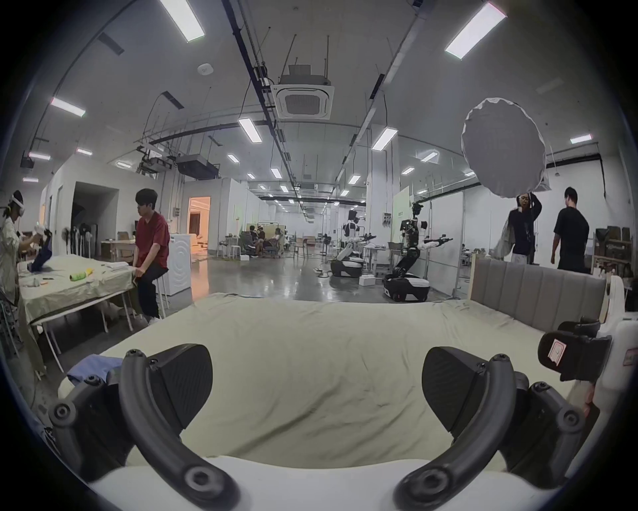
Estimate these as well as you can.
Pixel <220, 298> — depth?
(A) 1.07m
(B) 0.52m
(A) 1.07m
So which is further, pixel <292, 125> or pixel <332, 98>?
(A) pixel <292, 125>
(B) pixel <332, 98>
(A) pixel <292, 125>
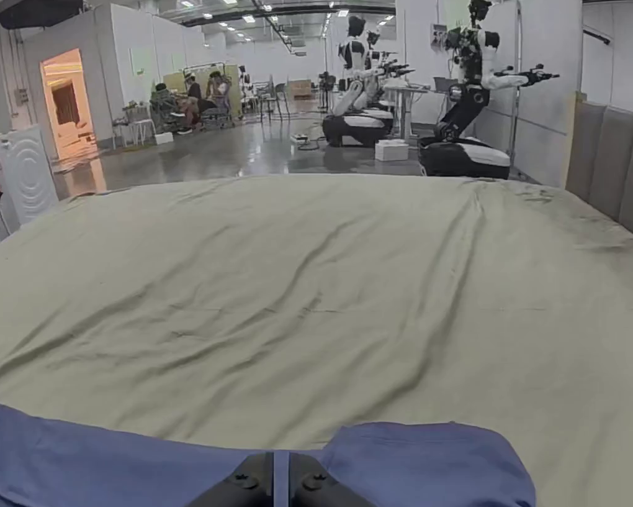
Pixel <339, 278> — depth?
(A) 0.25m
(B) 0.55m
(B) 0.55m
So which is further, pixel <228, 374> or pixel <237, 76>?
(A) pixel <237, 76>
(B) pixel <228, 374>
(A) pixel <237, 76>
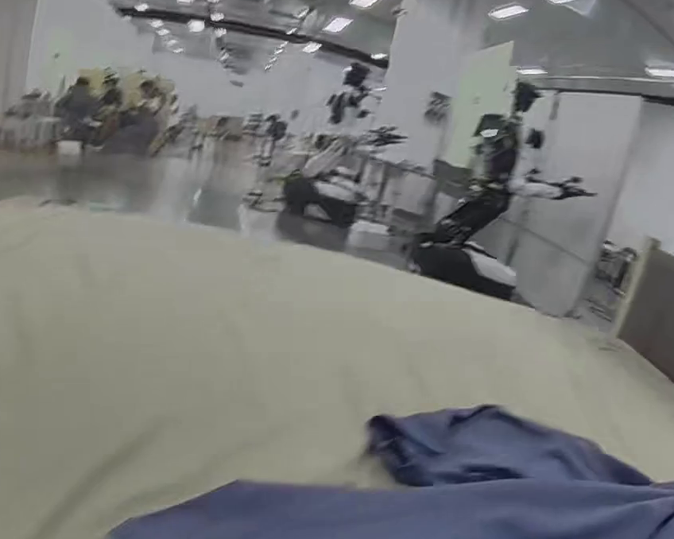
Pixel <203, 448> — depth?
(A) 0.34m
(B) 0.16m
(A) 0.34m
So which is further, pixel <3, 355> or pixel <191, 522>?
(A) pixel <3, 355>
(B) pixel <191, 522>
(A) pixel <3, 355>
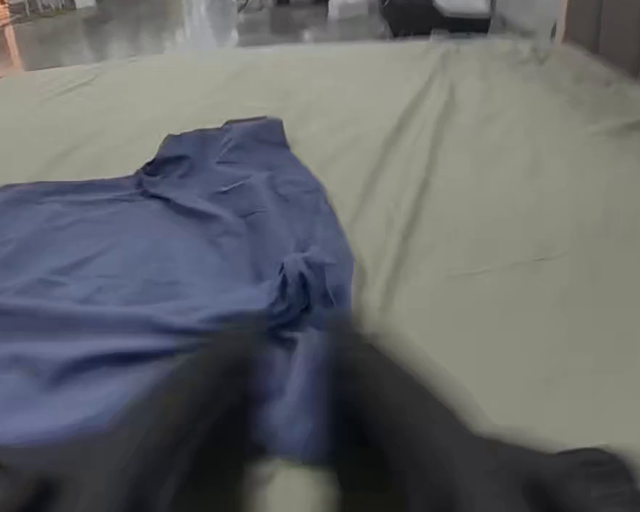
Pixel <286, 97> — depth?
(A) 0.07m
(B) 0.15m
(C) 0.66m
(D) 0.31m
(C) 0.66m
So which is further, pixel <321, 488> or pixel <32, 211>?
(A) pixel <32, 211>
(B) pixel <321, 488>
(A) pixel <32, 211>
